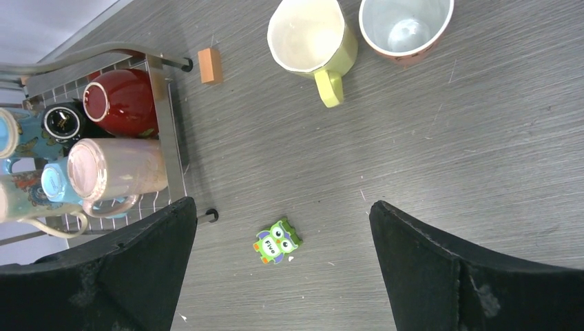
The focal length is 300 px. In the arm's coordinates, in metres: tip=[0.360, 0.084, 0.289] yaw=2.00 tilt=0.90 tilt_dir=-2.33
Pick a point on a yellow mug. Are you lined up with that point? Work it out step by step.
Yellow mug: pixel (310, 36)
Where the gripper would land if it went straight down: (373, 170)
Offset right in the image ~ -0.057 m
Offset up in the image ~ 0.156 m
Image right, in the arm's axes = (cos(yaw), sin(yaw)) = (cos(2.00), sin(2.00)) = (-0.416, 0.909)
Image up, in the arm's axes = (-sin(yaw), cos(yaw)) = (-0.909, -0.416)
Move = offset right * image right + offset up * image up = -0.057 * (-0.416, 0.909) + 0.156 * (-0.909, -0.416) = (-0.118, -0.117) m
Target = tip + move = (0.360, 0.084) + (-0.118, -0.117) = (0.242, -0.033) m
Length of the move = sqrt((-0.118)**2 + (-0.117)**2) = 0.166 m
Lined up (within 0.02 m)? 0.166 >= 0.02, so no
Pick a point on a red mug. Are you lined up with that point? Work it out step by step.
Red mug: pixel (118, 99)
Where the gripper would land if it went straight down: (373, 170)
Offset right in the image ~ -0.339 m
Offset up in the image ~ 0.101 m
Image right, in the arm's axes = (cos(yaw), sin(yaw)) = (cos(2.00), sin(2.00)) = (-0.416, 0.909)
Image up, in the arm's axes = (-sin(yaw), cos(yaw)) = (-0.909, -0.416)
Move = offset right * image right + offset up * image up = -0.339 * (-0.416, 0.909) + 0.101 * (-0.909, -0.416) = (0.049, -0.350) m
Target = tip + move = (0.360, 0.084) + (0.049, -0.350) = (0.409, -0.266) m
Length of the move = sqrt(0.049**2 + (-0.350)**2) = 0.353 m
Lined up (within 0.02 m)? 0.353 >= 0.02, so no
